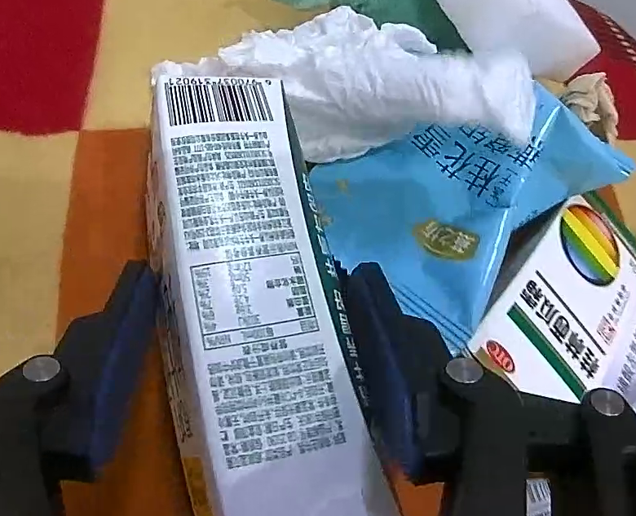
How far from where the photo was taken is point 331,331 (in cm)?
10.4

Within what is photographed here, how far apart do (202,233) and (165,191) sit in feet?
0.044

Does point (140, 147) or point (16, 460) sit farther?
point (140, 147)

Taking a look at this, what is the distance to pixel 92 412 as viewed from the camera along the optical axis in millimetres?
73

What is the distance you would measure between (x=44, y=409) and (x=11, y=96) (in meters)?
0.132

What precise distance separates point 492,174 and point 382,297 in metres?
0.064

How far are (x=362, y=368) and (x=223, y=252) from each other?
0.038 m

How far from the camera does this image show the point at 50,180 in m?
0.144

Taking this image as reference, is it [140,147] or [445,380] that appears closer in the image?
[445,380]

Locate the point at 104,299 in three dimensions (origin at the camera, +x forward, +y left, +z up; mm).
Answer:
(136, 61, -14)

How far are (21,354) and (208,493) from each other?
2.80 inches

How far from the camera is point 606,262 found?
0.168 metres

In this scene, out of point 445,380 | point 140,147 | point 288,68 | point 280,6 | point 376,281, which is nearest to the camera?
point 445,380

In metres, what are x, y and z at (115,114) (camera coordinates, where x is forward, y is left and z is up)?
(0.162, 0.071, 0.049)

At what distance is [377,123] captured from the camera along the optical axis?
0.143 metres

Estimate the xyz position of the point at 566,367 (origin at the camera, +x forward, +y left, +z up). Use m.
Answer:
(0.143, -0.078, -0.037)

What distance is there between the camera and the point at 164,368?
0.421ft

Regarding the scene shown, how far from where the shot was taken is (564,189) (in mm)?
169

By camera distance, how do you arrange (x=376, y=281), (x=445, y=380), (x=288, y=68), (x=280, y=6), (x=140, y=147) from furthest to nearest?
(x=280, y=6)
(x=140, y=147)
(x=288, y=68)
(x=376, y=281)
(x=445, y=380)

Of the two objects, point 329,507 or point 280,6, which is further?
point 280,6

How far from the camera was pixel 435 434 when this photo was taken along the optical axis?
78 mm

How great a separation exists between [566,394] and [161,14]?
212mm

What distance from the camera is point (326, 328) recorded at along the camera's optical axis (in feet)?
0.340
